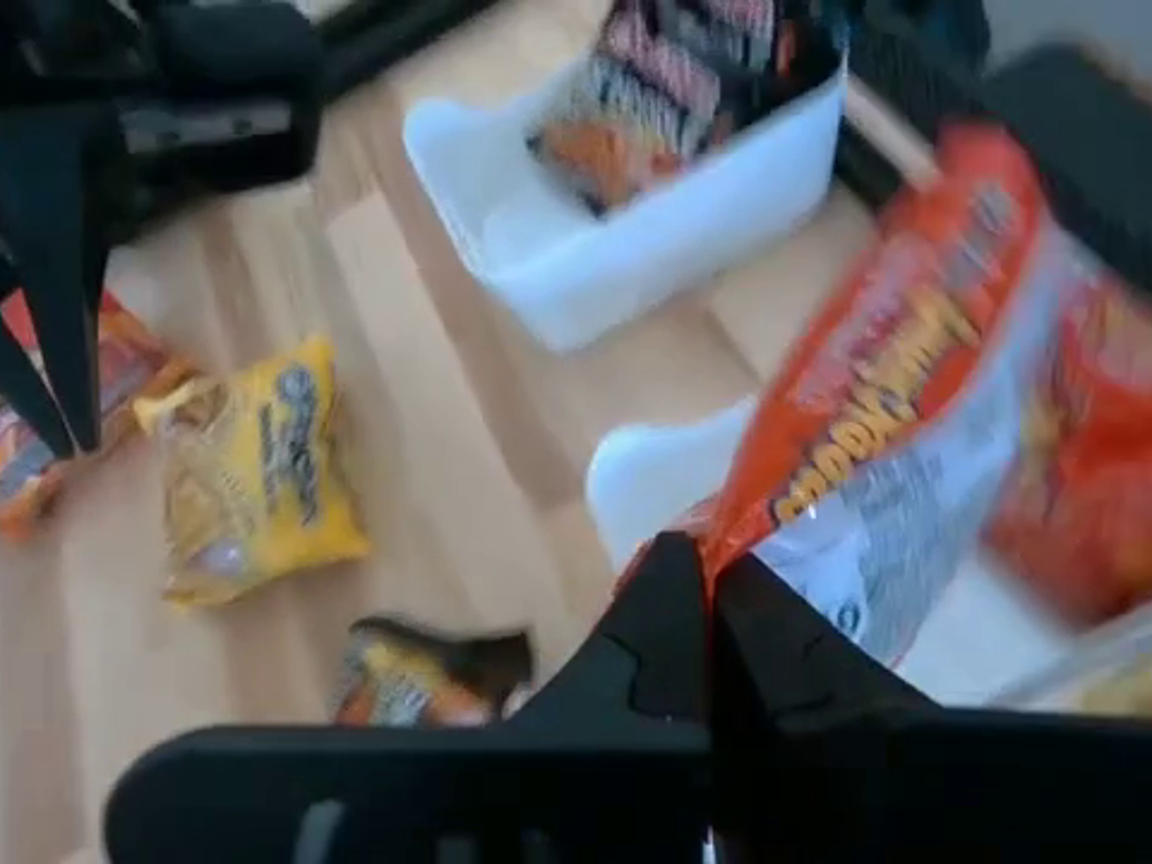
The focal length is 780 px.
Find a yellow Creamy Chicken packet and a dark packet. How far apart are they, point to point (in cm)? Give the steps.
Yellow Creamy Chicken packet: at (243, 428), depth ≈ 41.0 cm
Dark packet: at (423, 680), depth ≈ 31.9 cm
Gap in the image plane ≈ 15.8 cm
Depth gap = 41.0 - 31.9 = 9.1 cm
Straight-line distance = sqrt(gap in the image plane^2 + depth gap^2) = sqrt(15.8^2 + 9.1^2) = 18.2 cm
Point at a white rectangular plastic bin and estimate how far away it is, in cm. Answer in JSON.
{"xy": [579, 267], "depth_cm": 36.6}
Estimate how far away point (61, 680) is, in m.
0.418
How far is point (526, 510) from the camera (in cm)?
38.7
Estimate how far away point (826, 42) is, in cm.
34.4
